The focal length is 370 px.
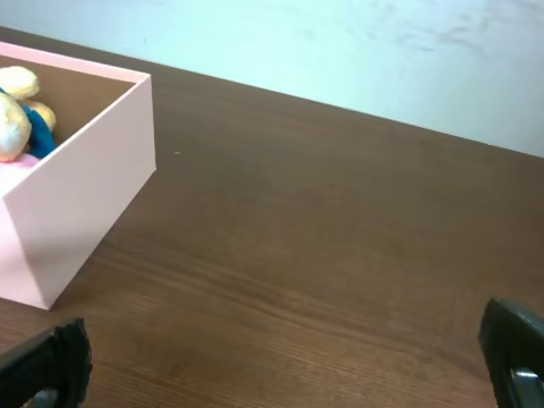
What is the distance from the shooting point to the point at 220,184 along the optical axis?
388mm

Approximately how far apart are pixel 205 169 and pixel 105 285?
0.569 feet

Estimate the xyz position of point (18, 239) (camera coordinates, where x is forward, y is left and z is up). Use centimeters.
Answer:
(20.5, 14.4, -2.0)

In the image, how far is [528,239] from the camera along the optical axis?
0.395 metres

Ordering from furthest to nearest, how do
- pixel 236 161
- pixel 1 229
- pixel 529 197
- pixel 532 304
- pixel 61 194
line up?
pixel 529 197
pixel 236 161
pixel 532 304
pixel 61 194
pixel 1 229

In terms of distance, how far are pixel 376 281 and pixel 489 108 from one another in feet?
1.297

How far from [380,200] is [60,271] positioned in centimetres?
31.4

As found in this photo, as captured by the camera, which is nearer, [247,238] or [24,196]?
[24,196]

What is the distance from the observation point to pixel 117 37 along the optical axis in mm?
615

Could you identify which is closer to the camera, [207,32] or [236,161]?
[236,161]

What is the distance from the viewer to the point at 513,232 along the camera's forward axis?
40.0cm

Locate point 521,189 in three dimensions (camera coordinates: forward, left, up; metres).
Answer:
(0.474, -0.323, 0.018)

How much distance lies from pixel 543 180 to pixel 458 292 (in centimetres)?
29.8

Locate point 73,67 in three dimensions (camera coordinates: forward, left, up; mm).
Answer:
(335, 184, 126)

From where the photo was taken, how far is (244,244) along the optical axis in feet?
1.074

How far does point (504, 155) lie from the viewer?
1.785ft

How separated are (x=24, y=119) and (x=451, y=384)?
35.8 centimetres

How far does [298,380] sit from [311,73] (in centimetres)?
47.0

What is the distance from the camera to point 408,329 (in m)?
0.284

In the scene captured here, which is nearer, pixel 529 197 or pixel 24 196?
pixel 24 196

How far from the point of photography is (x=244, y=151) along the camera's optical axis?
44.5 centimetres

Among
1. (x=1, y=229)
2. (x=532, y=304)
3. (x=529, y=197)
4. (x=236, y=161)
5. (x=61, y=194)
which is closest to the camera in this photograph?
(x=1, y=229)

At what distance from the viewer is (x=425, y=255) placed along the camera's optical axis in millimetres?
351
